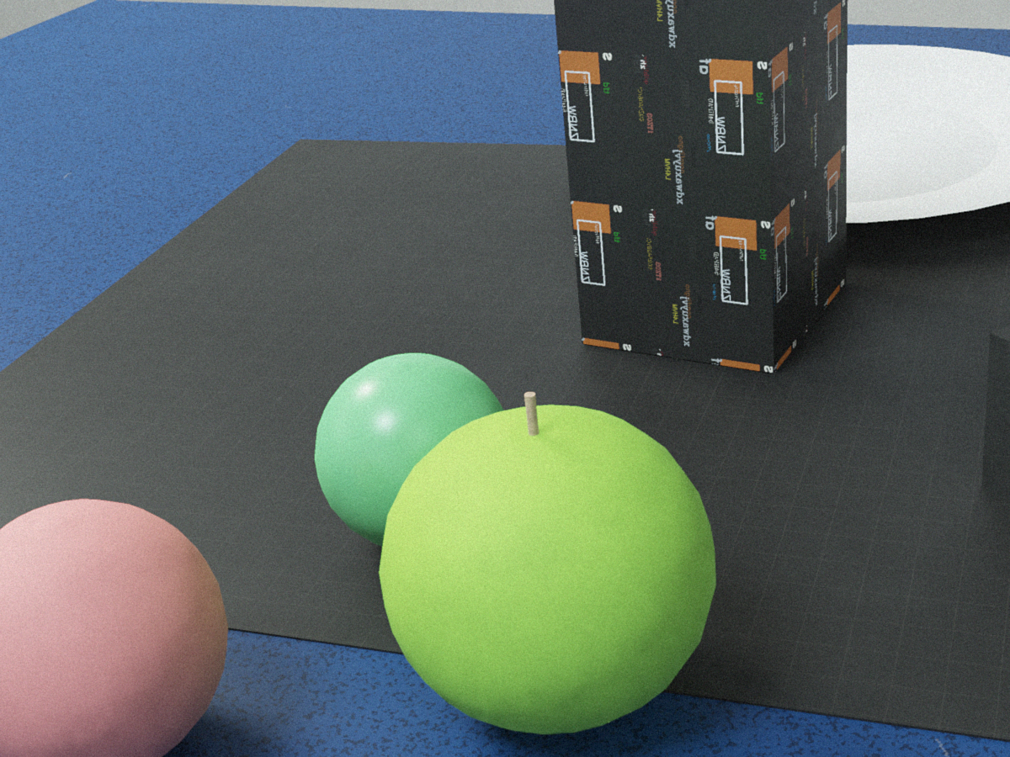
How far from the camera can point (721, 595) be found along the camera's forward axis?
1.357ft

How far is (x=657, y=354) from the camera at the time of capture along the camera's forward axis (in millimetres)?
540

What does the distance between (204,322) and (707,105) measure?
0.227 meters

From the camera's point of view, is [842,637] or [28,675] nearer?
[28,675]

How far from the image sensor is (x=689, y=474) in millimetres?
470

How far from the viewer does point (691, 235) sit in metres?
0.511

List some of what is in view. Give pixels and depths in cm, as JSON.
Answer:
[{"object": "ball", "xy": [104, 632], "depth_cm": 33.9}]

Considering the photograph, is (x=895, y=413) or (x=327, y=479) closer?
(x=327, y=479)

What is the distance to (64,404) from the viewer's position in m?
0.553

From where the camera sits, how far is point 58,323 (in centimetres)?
62.0

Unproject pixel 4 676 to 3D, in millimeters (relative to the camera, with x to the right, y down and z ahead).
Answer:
(-110, 66, 337)

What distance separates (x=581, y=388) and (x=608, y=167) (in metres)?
0.075

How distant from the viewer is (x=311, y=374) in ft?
1.821

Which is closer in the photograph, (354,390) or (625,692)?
(625,692)

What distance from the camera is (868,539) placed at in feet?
1.411

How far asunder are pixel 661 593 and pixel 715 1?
0.211 m

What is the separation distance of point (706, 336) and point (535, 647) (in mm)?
217

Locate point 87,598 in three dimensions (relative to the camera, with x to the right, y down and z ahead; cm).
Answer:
(-9.2, 4.9, 34.0)
